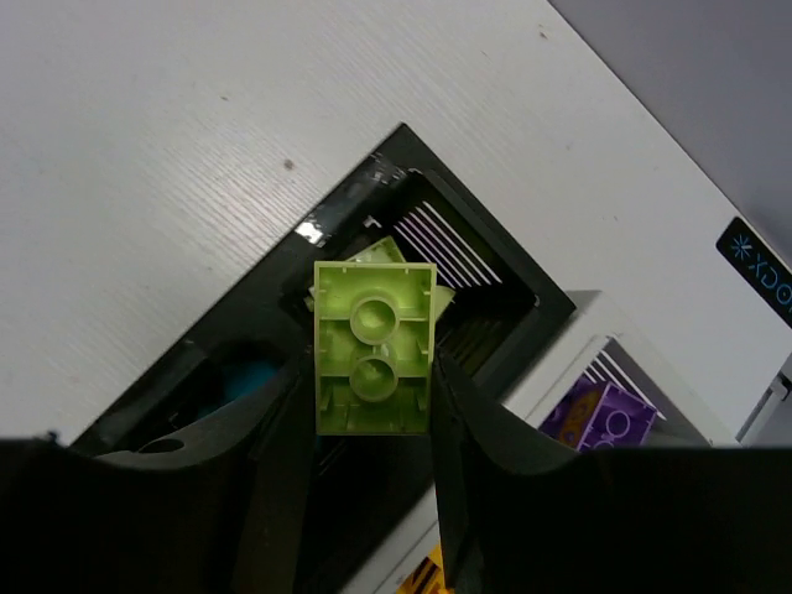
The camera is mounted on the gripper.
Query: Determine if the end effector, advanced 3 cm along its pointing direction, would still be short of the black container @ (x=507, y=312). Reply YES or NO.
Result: YES
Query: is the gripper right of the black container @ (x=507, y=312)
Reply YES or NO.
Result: NO
